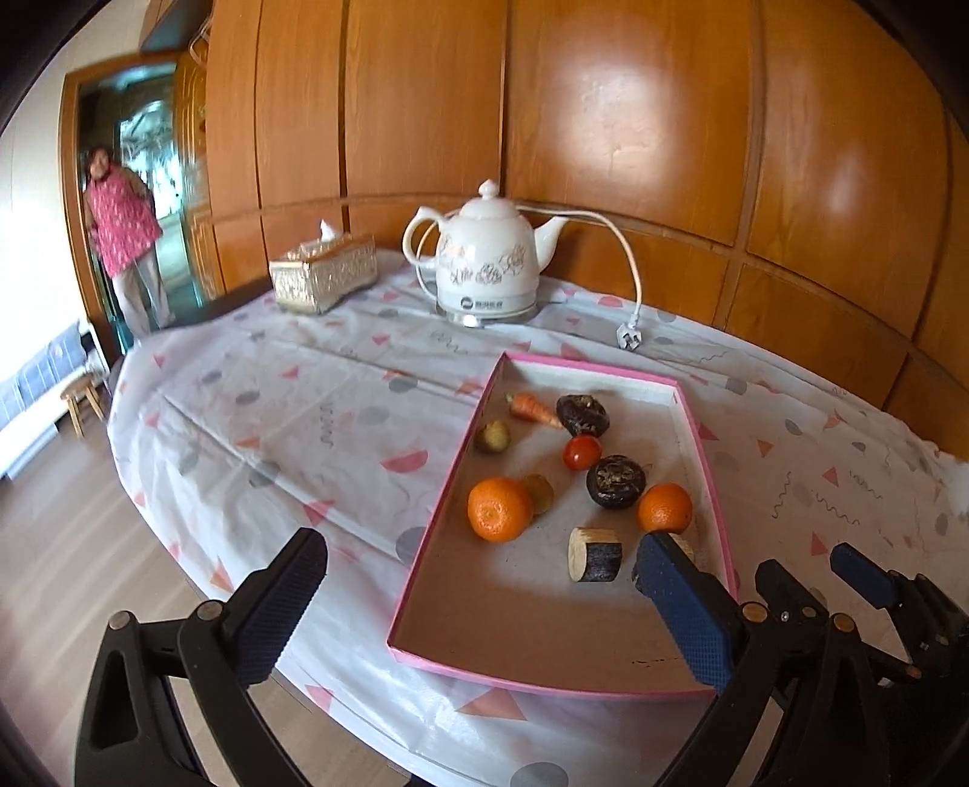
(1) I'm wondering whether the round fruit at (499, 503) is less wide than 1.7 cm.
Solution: No
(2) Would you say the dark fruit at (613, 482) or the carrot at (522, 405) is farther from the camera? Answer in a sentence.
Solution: Out of the dark fruit at (613, 482) and the carrot at (522, 405), the one further from the camera is the carrot.
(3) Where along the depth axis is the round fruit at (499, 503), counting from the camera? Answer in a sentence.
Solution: From the lens, the round fruit at (499, 503) is about 21.4 cm away.
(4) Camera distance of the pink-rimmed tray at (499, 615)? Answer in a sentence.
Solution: Relative to the camera, the pink-rimmed tray at (499, 615) sits at a depth of 19.1 cm.
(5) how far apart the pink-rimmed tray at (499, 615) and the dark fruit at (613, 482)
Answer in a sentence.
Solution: The 3D distance between the pink-rimmed tray at (499, 615) and the dark fruit at (613, 482) comes to 11.8 cm.
